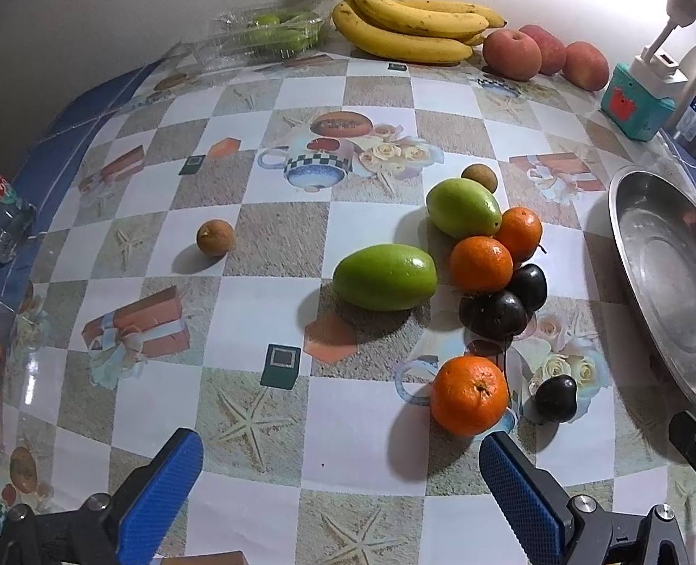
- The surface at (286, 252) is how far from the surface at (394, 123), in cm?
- ~16.0 cm
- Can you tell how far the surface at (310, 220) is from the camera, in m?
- ~0.229 m
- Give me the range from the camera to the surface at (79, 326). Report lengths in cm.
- ~20.2 cm
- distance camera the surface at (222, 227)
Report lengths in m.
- ~0.206 m
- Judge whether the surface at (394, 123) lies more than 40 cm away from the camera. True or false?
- false
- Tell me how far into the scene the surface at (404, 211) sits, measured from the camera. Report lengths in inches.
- ~9.0 in
